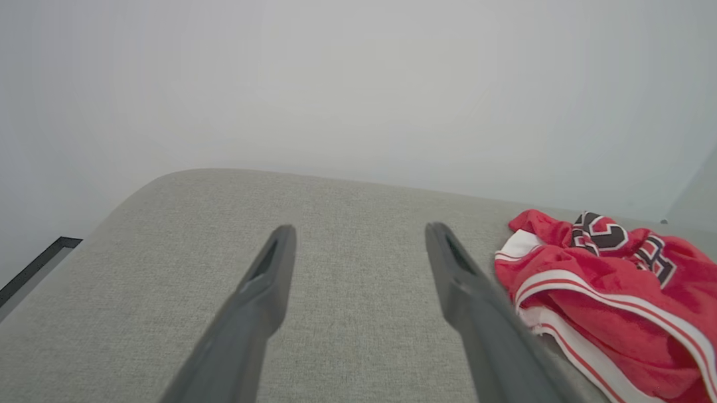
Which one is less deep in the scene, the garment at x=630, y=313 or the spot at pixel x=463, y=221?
the garment at x=630, y=313
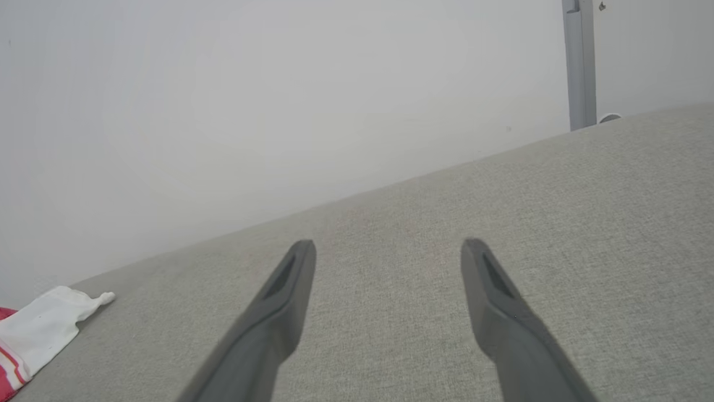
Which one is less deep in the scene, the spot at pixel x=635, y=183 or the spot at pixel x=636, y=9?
the spot at pixel x=635, y=183
